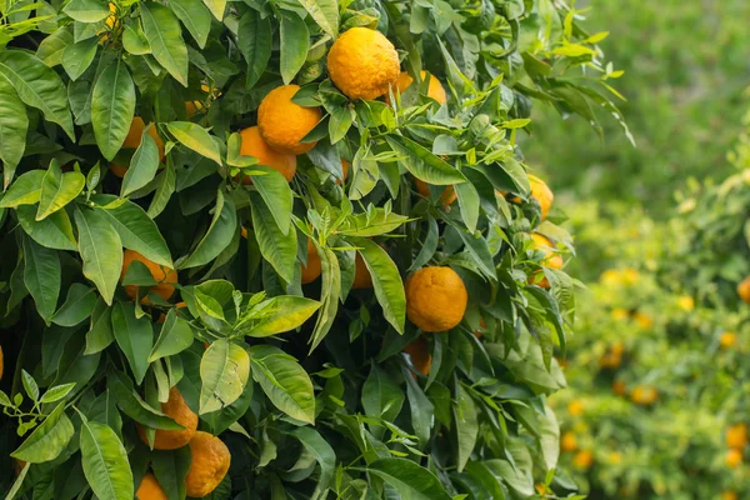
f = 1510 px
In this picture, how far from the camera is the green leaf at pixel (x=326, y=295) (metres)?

It's roughly 1.5 meters from the lens.

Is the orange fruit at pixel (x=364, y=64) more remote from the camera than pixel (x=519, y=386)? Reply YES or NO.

NO

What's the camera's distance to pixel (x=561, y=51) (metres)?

Maybe 1.8 meters.

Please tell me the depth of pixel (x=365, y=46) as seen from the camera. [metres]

About 1.5 meters from the camera.

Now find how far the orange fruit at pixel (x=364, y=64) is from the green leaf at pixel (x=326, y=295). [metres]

Best guess: 0.2 meters.

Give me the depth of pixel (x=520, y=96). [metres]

Looks like 1.8 meters.

